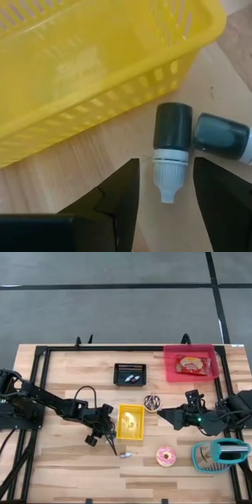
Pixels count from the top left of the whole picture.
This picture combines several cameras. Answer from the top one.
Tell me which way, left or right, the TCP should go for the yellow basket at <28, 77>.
left

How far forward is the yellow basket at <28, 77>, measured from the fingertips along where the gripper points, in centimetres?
~5.7cm

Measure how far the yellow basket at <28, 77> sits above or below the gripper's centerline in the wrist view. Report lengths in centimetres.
up 3.6cm

